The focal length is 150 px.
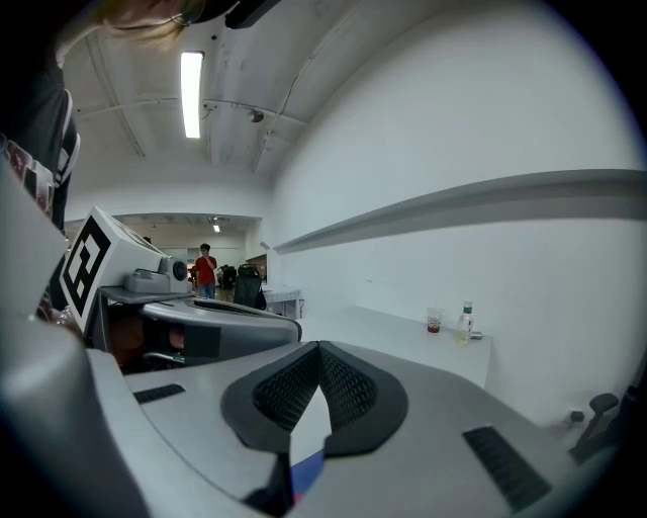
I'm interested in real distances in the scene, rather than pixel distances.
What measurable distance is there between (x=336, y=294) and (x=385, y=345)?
966 millimetres

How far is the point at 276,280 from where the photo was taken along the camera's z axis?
304.8 centimetres

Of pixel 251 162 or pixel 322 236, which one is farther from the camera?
pixel 251 162

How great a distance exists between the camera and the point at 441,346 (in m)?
0.54

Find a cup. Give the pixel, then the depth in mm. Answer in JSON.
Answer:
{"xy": [434, 319], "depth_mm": 680}

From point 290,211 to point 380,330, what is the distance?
6.463 feet

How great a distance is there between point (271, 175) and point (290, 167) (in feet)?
3.52

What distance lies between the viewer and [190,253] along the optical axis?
4947mm

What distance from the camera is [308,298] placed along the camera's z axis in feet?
6.85

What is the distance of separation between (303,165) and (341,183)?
94.2cm

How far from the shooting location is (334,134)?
1289 mm

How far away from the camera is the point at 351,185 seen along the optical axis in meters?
1.15

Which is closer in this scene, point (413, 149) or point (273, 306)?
point (413, 149)

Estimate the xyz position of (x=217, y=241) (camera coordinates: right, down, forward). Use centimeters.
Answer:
(-387.7, -92.5, 525.9)

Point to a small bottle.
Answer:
(465, 321)

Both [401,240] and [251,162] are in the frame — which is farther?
[251,162]

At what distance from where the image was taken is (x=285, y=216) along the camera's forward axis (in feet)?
7.76

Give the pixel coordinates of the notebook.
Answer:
(309,472)

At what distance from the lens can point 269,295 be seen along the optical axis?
79.26 inches

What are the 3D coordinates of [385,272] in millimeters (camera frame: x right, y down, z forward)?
(496, 55, 1085)
